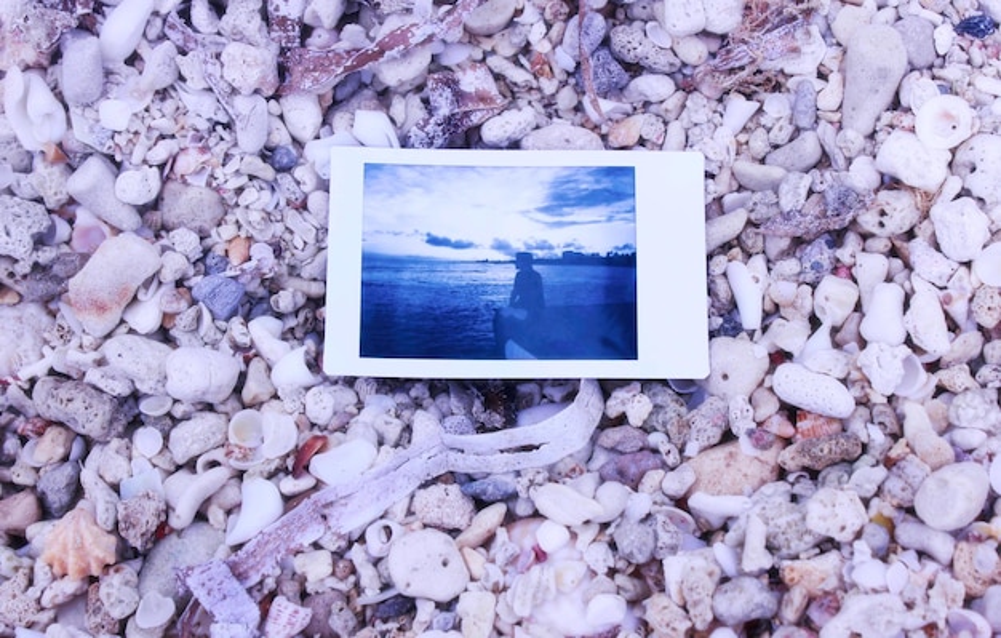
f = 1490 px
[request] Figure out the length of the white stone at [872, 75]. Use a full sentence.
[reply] Taking its longest dimension, the white stone at [872, 75] measures about 2.6 centimeters.
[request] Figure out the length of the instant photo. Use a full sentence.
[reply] Taking its longest dimension, the instant photo measures about 8.8 centimeters.
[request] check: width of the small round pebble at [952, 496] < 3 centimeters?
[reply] Yes
